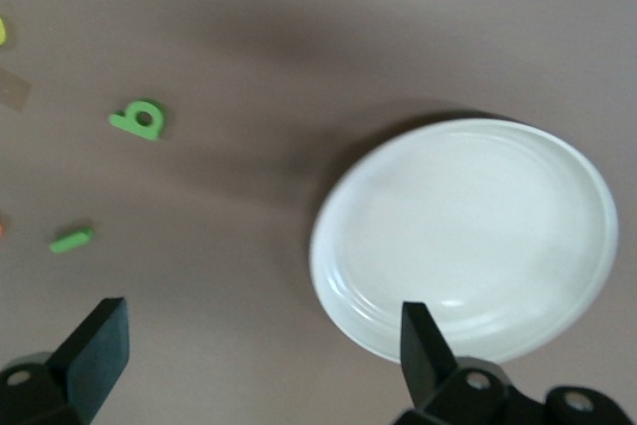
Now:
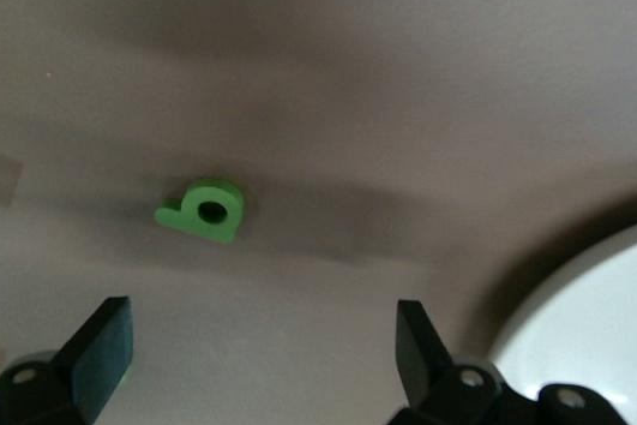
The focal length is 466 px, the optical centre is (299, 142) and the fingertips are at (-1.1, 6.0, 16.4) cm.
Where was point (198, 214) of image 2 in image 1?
[135, 119]
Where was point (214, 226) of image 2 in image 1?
[144, 127]
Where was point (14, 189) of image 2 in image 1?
[24, 100]
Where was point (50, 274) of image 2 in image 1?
[42, 159]
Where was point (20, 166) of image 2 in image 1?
[30, 86]
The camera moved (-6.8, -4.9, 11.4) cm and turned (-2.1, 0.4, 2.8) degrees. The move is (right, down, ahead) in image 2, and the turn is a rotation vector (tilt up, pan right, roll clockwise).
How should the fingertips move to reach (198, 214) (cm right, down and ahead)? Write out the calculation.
Same point in image 1: (135, 119)
Lens distortion: small
With the camera's turn undone = (135, 119) rotated by (2.1, -0.4, -2.8) degrees = (130, 110)
Parallax in y = 110 - 214 = -104 px
Pixels from centre = 110 - 142 = -32 px
Depth = (focal length * move down - pixels from centre * move ahead) / parallax = (466 * (-4.9) - (-32) * 11.4) / (-104) = (-2283.4 - (-364.8)) / (-104) = -1918.6 / (-104) = 18.4 cm
Right of the camera = (x - centre x) * depth / focal length = (198 - 299) * 18.4 / 466 = -4.0 cm
Down from the camera = (y - centre y) * depth / focal length = (214 - 142) * 18.4 / 466 = 2.8 cm
Offset = (right, down, depth) - fingertips = (-4.0, 2.8, 18.4) - (-1.1, 6.0, 16.4) = (-2.9, -3.2, 2.0) cm
Between the fingers? no
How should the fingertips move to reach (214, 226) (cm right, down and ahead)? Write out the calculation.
Same point in image 1: (144, 127)
Lens distortion: small
With the camera's turn undone = (144, 127) rotated by (2.1, -0.4, -2.8) degrees = (139, 118)
Parallax in y = 118 - 226 = -108 px
Pixels from centre = 118 - 142 = -24 px
Depth = (focal length * move down - pixels from centre * move ahead) / parallax = (466 * (-4.9) - (-24) * 11.4) / (-108) = (-2283.4 - (-273.6)) / (-108) = -2009.8 / (-108) = 18.6 cm
Right of the camera = (x - centre x) * depth / focal length = (214 - 299) * 18.6 / 466 = -3.4 cm
Down from the camera = (y - centre y) * depth / focal length = (226 - 142) * 18.6 / 466 = 3.4 cm
Offset = (right, down, depth) - fingertips = (-3.4, 3.4, 18.6) - (-1.1, 6.0, 16.4) = (-2.3, -2.6, 2.2) cm
Between the fingers? no
